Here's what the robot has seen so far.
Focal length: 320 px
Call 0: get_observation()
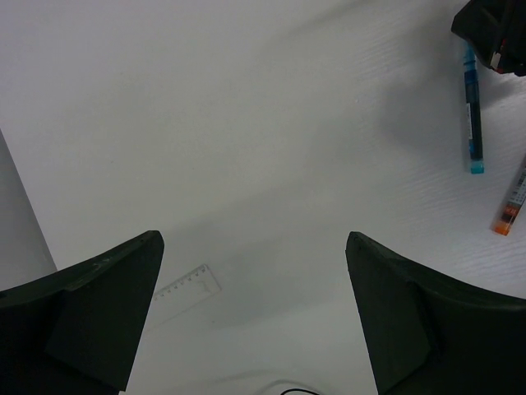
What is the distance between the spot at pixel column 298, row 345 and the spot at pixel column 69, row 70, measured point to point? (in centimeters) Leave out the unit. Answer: 38.6
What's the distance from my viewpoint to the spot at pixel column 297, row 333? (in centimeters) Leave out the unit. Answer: 32.4
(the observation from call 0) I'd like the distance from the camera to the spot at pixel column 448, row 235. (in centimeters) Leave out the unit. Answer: 28.1
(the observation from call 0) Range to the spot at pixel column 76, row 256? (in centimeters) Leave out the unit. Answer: 37.8
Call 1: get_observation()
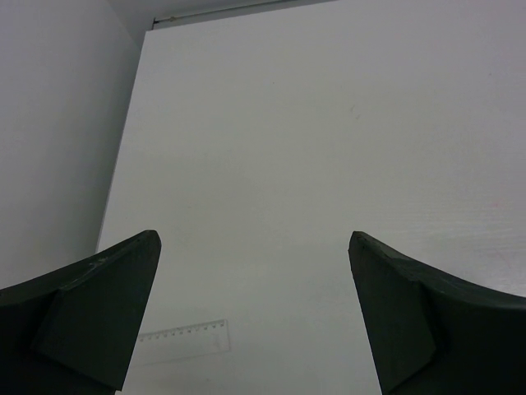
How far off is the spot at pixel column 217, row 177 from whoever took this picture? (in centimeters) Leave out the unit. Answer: 43.6
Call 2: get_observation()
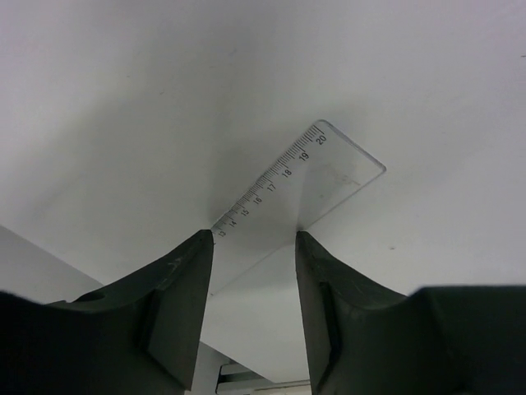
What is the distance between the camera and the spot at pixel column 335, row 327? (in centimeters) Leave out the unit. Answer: 6.8
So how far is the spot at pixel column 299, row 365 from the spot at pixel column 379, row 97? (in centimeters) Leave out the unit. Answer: 23.5
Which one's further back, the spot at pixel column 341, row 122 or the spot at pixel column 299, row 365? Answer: spot at pixel column 299, row 365
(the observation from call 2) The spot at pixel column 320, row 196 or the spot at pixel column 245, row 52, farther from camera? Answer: spot at pixel column 320, row 196
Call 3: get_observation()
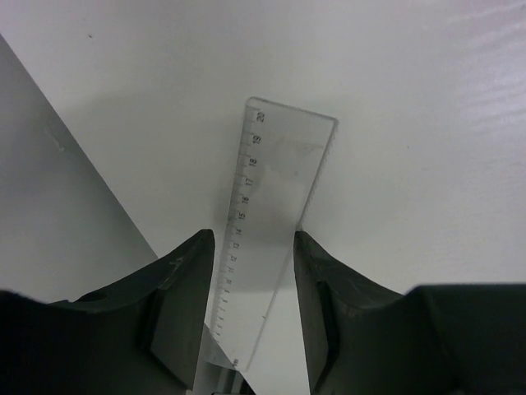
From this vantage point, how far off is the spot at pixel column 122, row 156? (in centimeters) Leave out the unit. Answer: 14.5
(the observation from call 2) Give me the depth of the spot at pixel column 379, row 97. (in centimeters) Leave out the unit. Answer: 10.1
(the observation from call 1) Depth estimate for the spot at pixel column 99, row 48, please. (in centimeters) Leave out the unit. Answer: 58.6
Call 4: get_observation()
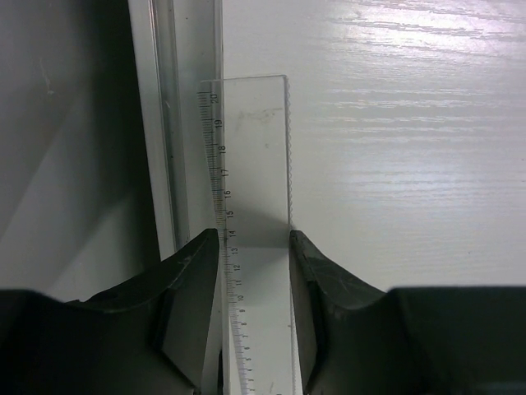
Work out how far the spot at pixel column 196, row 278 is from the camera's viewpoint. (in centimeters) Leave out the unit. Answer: 10.2
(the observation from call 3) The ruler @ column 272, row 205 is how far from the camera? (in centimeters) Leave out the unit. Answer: 14.6
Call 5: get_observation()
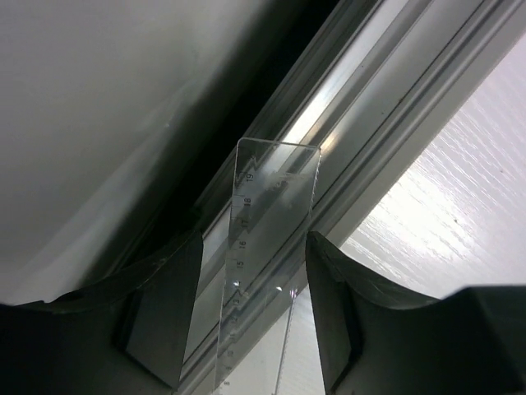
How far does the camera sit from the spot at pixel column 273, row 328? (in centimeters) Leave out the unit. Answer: 15.4
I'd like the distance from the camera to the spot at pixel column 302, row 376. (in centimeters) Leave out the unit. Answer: 16.7
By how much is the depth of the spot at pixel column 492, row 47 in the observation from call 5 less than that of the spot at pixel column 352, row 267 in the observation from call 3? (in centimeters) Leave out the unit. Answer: 3.7
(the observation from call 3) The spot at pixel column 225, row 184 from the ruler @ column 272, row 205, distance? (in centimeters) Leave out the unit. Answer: 2.3
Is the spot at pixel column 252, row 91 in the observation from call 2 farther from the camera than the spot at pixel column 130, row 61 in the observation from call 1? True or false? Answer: false
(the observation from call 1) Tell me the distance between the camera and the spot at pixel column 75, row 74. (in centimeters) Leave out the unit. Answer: 52.7
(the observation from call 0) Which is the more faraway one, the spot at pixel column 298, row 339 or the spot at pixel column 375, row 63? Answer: spot at pixel column 298, row 339
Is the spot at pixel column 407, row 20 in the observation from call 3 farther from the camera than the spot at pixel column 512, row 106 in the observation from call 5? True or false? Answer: false
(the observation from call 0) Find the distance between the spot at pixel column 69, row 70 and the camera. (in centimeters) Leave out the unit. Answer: 35.2
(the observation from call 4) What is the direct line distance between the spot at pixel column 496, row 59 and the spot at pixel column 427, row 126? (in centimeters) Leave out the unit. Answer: 3.3
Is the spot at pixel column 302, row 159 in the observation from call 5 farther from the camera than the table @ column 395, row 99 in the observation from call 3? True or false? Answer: true
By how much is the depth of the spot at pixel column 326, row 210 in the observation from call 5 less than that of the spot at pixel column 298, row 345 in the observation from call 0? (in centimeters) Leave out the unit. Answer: 17.8
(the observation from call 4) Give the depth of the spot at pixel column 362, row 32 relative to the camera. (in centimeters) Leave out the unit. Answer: 11.3
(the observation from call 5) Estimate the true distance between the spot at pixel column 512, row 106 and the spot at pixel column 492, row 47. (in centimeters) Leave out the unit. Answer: 2.5
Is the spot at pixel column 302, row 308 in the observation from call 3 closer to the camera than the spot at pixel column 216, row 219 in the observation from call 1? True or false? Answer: true
